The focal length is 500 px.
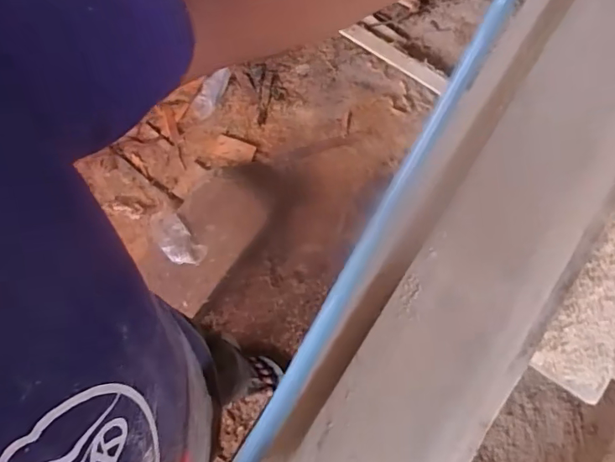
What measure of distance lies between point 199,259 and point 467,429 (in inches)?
38.74

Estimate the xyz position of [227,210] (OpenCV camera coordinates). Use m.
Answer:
(-0.225, -0.058, 1.412)

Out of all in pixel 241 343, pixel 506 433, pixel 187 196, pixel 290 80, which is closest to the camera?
pixel 506 433

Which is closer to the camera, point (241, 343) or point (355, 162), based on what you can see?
point (241, 343)

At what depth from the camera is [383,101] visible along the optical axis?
1565 mm

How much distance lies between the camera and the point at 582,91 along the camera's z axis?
579 millimetres

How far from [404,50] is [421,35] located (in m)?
0.086

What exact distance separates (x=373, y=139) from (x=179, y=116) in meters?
0.613

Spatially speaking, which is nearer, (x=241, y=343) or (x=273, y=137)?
(x=241, y=343)

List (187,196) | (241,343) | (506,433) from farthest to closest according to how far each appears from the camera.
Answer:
(187,196) → (241,343) → (506,433)

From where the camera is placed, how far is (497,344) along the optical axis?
0.510 m

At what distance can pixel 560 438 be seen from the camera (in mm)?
899

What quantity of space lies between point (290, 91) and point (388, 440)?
1284 mm

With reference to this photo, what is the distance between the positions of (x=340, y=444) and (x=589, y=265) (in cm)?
37.7

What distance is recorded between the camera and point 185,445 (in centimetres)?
42.0

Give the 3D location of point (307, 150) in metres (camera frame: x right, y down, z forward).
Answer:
(0.000, -0.247, 1.545)

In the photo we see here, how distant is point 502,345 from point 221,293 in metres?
0.936

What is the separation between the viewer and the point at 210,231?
139.2 cm

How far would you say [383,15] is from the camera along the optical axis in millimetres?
1614

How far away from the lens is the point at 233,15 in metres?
0.384

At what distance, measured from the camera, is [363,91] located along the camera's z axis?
1582 mm

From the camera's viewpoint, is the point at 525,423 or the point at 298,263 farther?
the point at 298,263

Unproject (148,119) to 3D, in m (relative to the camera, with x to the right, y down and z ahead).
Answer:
(-0.498, -0.349, 1.571)
